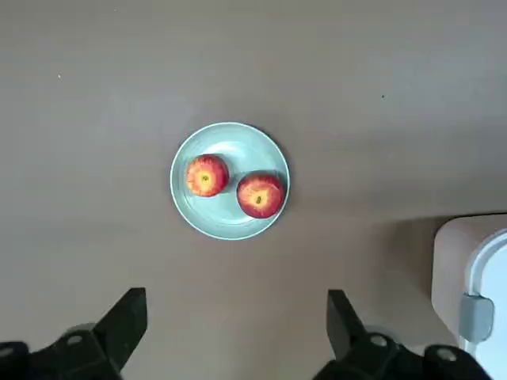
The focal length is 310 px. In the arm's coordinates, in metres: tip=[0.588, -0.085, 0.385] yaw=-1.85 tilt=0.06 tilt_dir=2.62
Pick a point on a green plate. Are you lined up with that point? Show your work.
Green plate: pixel (247, 150)
Spot straight below the gripper: (255, 189)
Gap right in the picture: about -0.016 m
Gap up in the picture: about 0.057 m
Picture right, in the arm's axes = (cos(yaw), sin(yaw)) = (cos(-1.85), sin(-1.85)) = (-0.276, -0.961)
Picture up, in the arm's axes = (-sin(yaw), cos(yaw)) = (0.961, -0.276)
Move = gap right * picture right + gap up * picture up = -0.016 * (-0.276, -0.961) + 0.057 * (0.961, -0.276) = (0.059, 0.000) m
Target = tip + move = (0.588, -0.085) + (0.059, 0.000) = (0.647, -0.085) m
Distance to move = sqrt(0.059^2 + 0.000^2) = 0.059 m
Lined up (within 0.02 m)? 0.059 >= 0.02, so no
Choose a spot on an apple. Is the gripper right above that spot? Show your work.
Apple: pixel (207, 170)
Spot straight below the gripper: (255, 189)
Gap right in the picture: about -0.075 m
Gap up in the picture: about 0.029 m
Picture right, in the arm's axes = (cos(yaw), sin(yaw)) = (cos(-1.85), sin(-1.85)) = (-0.276, -0.961)
Picture up, in the arm's axes = (-sin(yaw), cos(yaw)) = (0.961, -0.276)
Move = gap right * picture right + gap up * picture up = -0.075 * (-0.276, -0.961) + 0.029 * (0.961, -0.276) = (0.049, 0.064) m
Target = tip + move = (0.588, -0.085) + (0.049, 0.064) = (0.637, -0.021) m
Distance to move = sqrt(0.049^2 + 0.064^2) = 0.081 m
Lined up (within 0.02 m)? 0.081 >= 0.02, so no
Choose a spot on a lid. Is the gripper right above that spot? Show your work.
Lid: pixel (483, 313)
Spot straight below the gripper: (255, 189)
Gap right in the picture: about 0.295 m
Gap up in the picture: about -0.144 m
Picture right, in the arm's axes = (cos(yaw), sin(yaw)) = (cos(-1.85), sin(-1.85)) = (-0.276, -0.961)
Picture up, in the arm's axes = (-sin(yaw), cos(yaw)) = (0.961, -0.276)
Move = gap right * picture right + gap up * picture up = 0.295 * (-0.276, -0.961) + (-0.144) * (0.961, -0.276) = (-0.220, -0.244) m
Target = tip + move = (0.588, -0.085) + (-0.220, -0.244) = (0.368, -0.329) m
Distance to move = sqrt((-0.220)^2 + (-0.244)^2) = 0.329 m
Lined up (within 0.02 m)? 0.329 >= 0.02, so no
